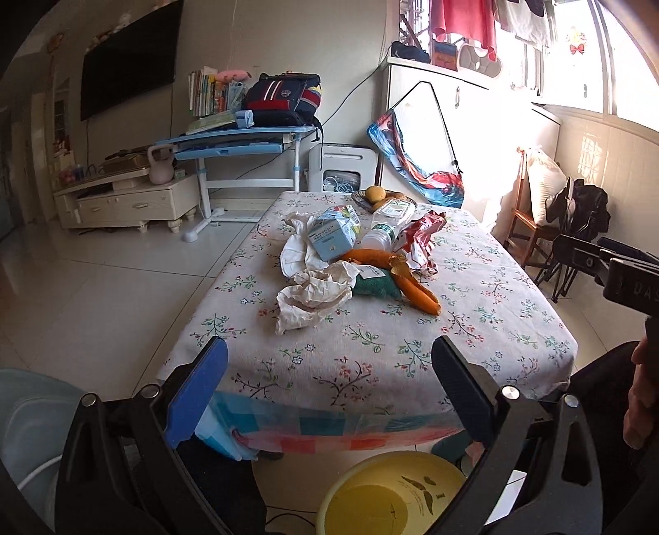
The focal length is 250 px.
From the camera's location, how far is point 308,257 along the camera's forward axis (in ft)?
1.07

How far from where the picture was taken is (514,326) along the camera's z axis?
0.825 feet

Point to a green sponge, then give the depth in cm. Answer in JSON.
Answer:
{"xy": [377, 285], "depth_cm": 28.6}

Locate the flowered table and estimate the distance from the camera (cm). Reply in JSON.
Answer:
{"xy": [473, 329], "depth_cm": 25.2}

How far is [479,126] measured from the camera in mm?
1049

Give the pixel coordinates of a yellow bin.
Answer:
[391,494]

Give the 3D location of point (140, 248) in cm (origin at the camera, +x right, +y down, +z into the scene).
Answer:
(-109.9, -11.2, 118.5)

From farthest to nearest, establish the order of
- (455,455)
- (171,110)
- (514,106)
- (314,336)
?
(171,110) → (514,106) → (455,455) → (314,336)

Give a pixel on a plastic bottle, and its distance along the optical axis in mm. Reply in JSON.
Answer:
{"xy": [387, 224], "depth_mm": 382}

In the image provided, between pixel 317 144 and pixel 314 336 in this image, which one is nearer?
pixel 314 336

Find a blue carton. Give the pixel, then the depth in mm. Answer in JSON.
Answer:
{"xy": [333, 238], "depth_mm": 314}

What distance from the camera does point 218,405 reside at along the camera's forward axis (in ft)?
0.80

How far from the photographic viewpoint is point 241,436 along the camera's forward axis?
28.4 cm

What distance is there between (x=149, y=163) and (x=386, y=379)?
5.362 feet

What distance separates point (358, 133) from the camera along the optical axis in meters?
1.36

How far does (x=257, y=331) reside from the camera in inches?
9.44

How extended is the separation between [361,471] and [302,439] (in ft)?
0.32

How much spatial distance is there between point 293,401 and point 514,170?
5.461ft

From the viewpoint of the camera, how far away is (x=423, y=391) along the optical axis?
0.20 m

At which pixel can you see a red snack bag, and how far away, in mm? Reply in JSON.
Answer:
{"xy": [424, 236], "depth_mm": 358}

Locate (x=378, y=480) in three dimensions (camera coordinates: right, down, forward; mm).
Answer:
(85, 362, 312)

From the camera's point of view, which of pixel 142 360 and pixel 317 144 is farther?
pixel 317 144

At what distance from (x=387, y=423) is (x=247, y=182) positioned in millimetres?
1399
